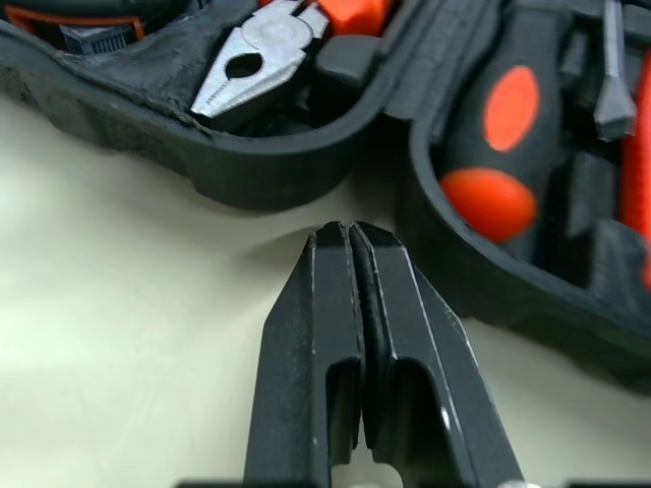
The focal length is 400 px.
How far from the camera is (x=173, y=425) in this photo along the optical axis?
0.291 feet

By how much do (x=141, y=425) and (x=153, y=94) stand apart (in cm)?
7.3

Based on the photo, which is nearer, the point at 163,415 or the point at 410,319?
the point at 410,319

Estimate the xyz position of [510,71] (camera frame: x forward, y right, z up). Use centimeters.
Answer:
(10.7, 5.0, 4.6)

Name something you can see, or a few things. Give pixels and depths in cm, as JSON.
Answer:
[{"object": "pliers", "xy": [255, 61], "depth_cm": 10.0}]

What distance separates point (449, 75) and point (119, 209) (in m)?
0.095

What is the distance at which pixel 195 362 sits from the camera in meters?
0.095

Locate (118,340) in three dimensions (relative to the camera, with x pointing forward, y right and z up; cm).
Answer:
(9.6, -5.0, -2.4)

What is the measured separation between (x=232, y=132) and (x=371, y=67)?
38 mm

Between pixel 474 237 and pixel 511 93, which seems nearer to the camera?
pixel 474 237

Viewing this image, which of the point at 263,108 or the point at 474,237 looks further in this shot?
the point at 263,108

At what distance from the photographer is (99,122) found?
10.1 cm

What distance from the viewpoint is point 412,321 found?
6.1 centimetres

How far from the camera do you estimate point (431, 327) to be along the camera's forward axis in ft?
0.200

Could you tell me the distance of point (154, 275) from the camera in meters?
0.103

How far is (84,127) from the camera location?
0.104 m

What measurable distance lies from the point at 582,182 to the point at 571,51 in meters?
0.053

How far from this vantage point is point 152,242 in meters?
0.107
